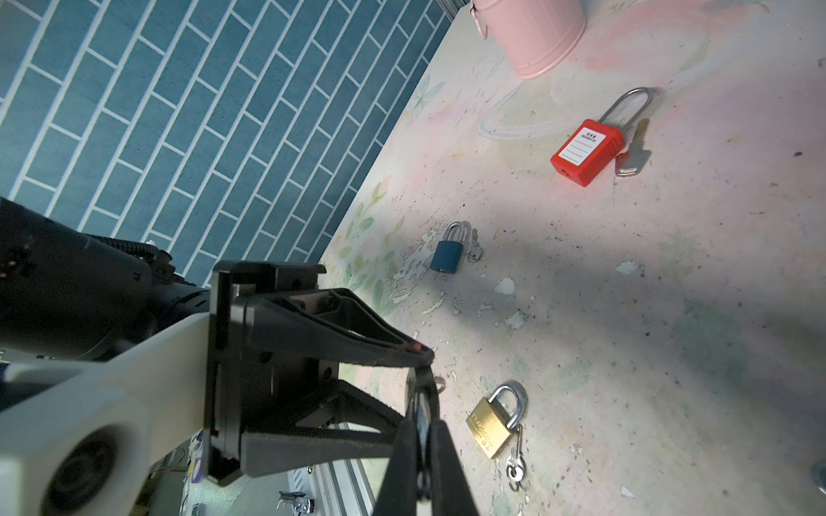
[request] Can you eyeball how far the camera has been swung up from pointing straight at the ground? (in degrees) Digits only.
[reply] 55
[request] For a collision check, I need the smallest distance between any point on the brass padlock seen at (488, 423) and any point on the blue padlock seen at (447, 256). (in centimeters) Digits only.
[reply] 13.3
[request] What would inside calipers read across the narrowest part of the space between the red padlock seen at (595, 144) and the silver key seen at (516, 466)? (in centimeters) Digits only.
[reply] 19.8
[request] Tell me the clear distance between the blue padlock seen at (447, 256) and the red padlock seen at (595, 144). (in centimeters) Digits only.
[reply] 11.1
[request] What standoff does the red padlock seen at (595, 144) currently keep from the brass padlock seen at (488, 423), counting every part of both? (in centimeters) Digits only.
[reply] 17.0
